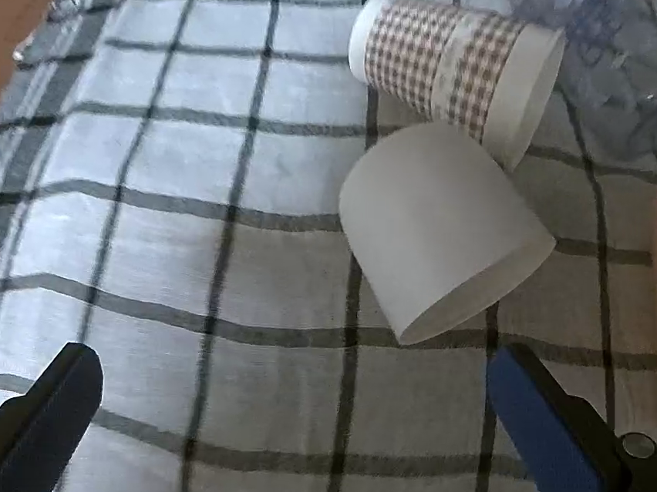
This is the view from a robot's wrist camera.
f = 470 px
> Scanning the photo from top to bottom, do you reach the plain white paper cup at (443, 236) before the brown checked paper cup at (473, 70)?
No
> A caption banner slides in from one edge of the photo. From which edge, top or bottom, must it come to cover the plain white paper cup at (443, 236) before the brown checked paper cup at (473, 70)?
Bottom
